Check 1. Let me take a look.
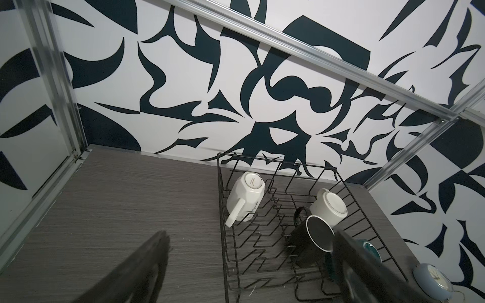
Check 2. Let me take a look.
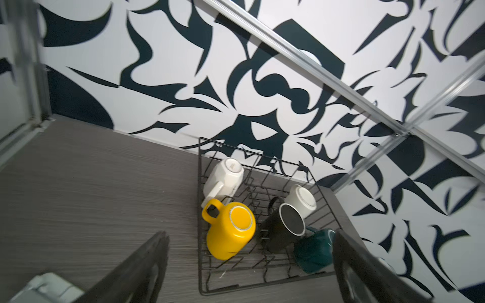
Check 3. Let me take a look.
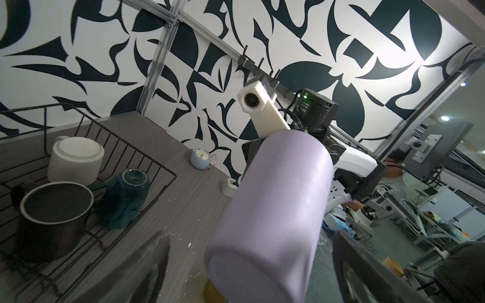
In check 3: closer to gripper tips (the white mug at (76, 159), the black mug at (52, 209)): The black mug.
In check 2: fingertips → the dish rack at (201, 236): 9.2 inches.
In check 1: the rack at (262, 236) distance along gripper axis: 9.9 inches.
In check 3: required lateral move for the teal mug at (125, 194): Left.
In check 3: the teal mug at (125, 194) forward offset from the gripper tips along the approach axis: 8.1 inches.
